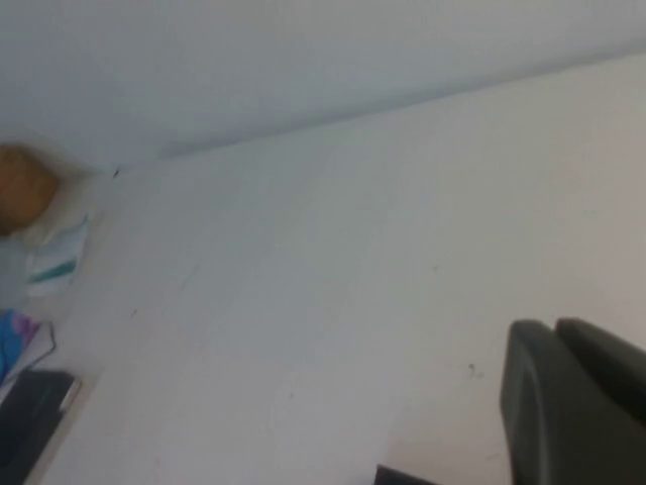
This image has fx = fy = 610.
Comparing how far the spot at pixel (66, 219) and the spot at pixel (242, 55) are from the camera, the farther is the spot at pixel (66, 219).
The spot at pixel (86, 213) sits 1211 millimeters from the camera.
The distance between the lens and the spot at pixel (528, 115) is 657 millimeters.
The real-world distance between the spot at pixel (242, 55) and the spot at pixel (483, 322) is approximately 487 millimeters.
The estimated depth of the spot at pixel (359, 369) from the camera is 561 millimeters.
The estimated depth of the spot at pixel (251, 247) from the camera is 797 millimeters.
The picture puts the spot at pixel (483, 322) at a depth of 521 millimeters.
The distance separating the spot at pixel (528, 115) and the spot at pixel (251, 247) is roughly 368 millimeters.
